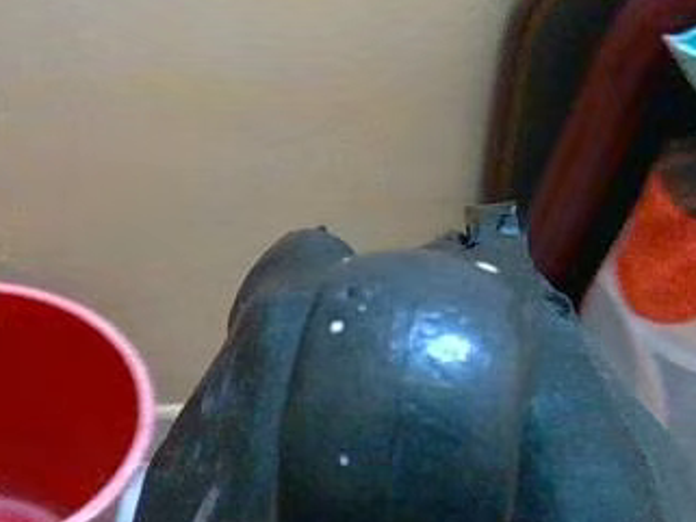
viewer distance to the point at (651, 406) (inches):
22
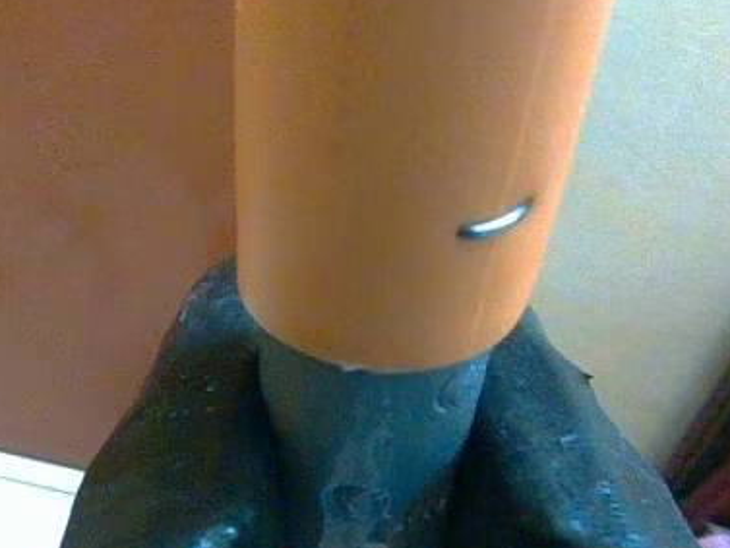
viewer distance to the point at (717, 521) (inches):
35
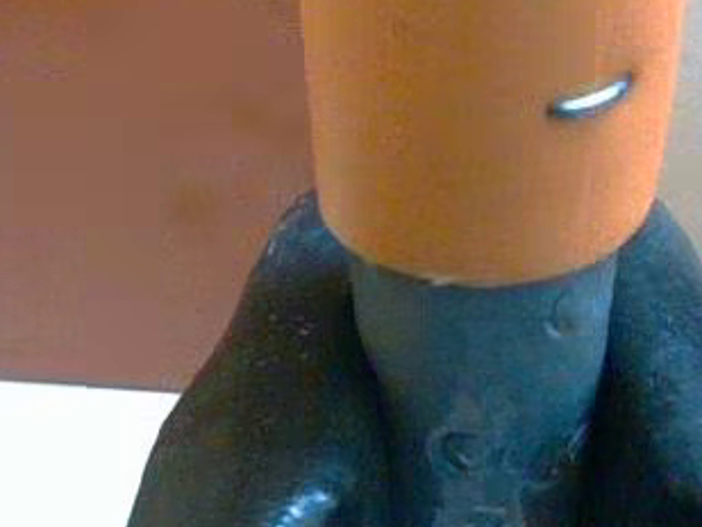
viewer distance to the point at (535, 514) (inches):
3
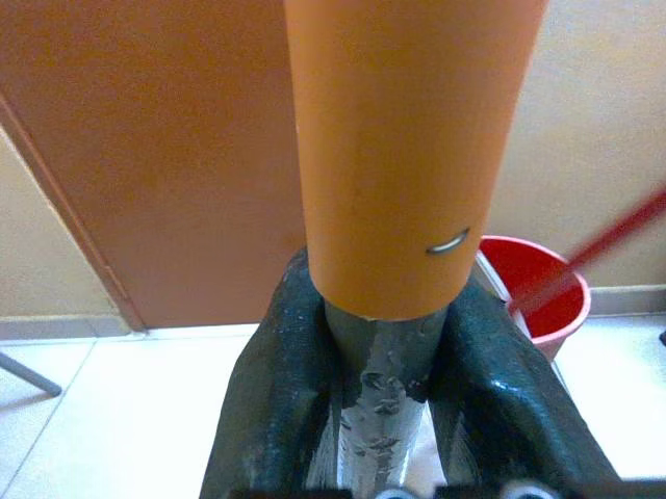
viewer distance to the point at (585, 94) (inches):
27
